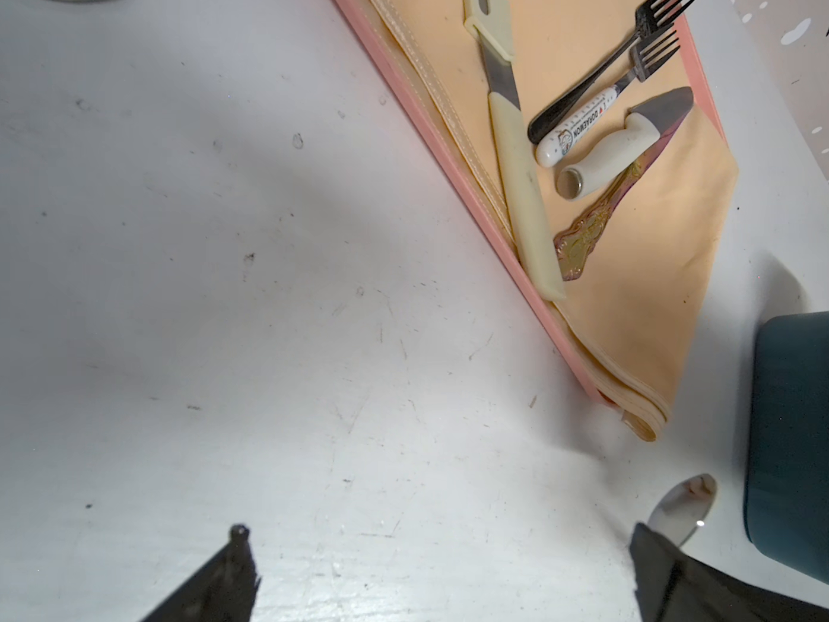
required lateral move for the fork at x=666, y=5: right
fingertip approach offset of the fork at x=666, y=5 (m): 0.30
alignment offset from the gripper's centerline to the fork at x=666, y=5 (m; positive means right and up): [0.16, 0.15]
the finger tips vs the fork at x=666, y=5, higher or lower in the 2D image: lower
